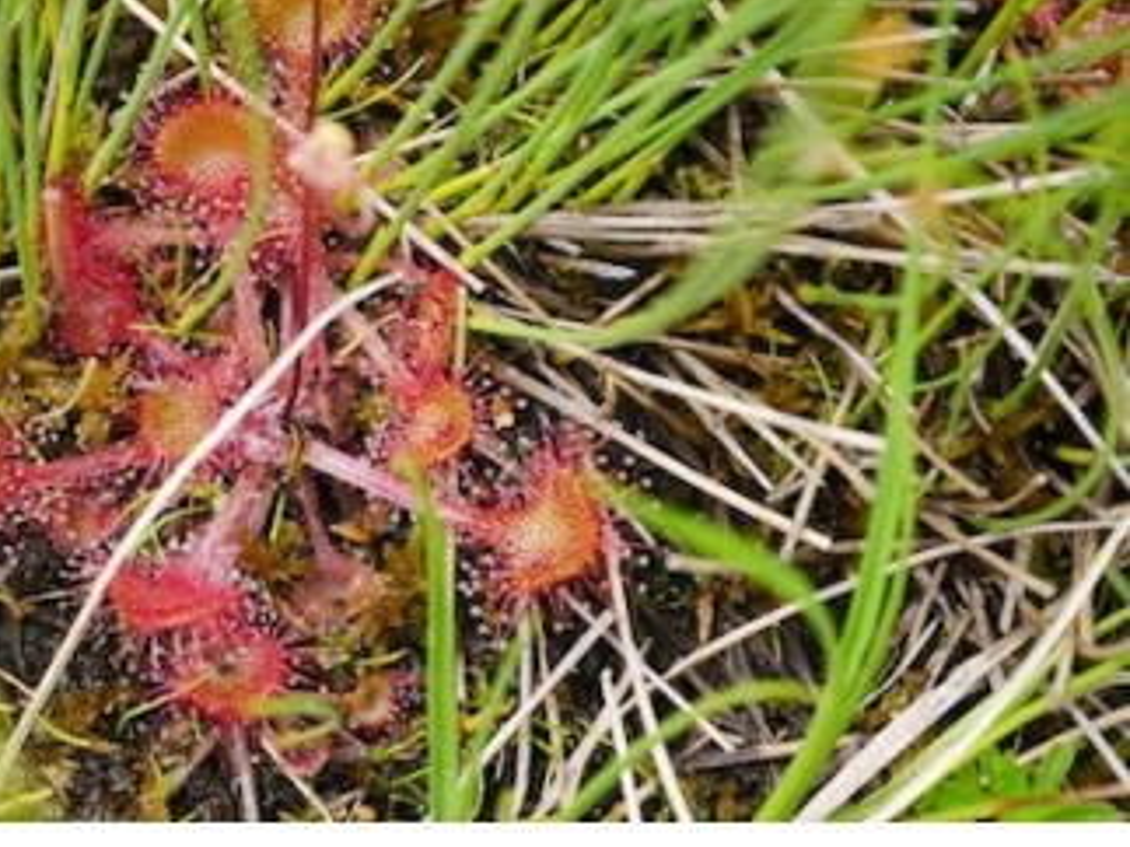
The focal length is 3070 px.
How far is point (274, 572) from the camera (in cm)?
20.0
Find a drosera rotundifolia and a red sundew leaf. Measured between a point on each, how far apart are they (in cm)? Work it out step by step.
Drosera rotundifolia: at (299, 463), depth ≈ 20.1 cm
Red sundew leaf: at (547, 526), depth ≈ 20.2 cm
Difference in the image plane ≈ 1.7 cm
Depth difference = 20.2 − 20.1 = 0.1 cm
Distance = √(difference in the image plane² + depth difference²) = √(1.7² + 0.1²) = 1.7 cm
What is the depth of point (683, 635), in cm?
20.3
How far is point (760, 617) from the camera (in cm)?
20.2
